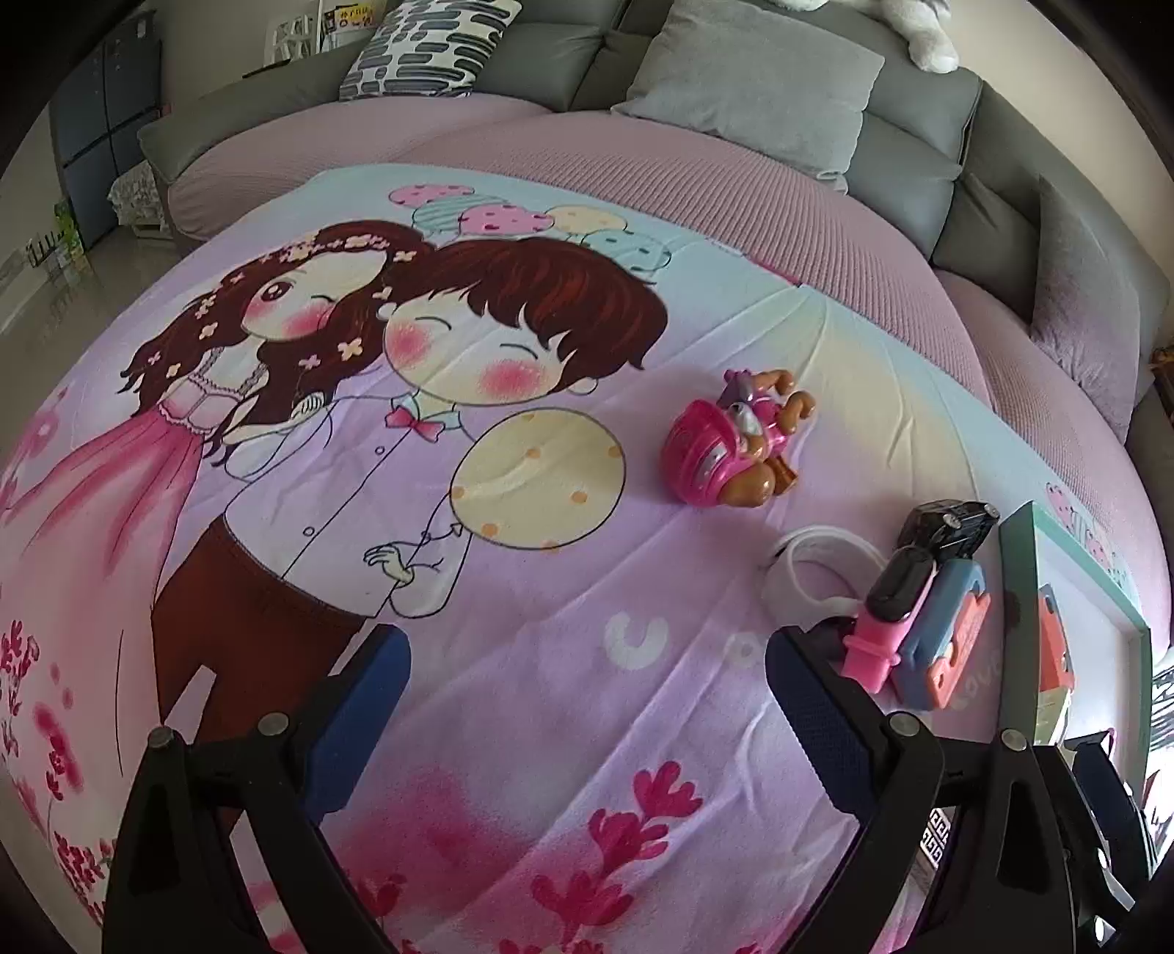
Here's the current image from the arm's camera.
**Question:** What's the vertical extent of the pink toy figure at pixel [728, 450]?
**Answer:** 0.036 meters.

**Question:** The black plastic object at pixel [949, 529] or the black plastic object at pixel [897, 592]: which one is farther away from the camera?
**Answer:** The black plastic object at pixel [949, 529].

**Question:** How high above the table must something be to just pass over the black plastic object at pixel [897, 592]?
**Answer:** 0.041 meters.

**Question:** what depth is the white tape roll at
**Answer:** 0.158 meters.

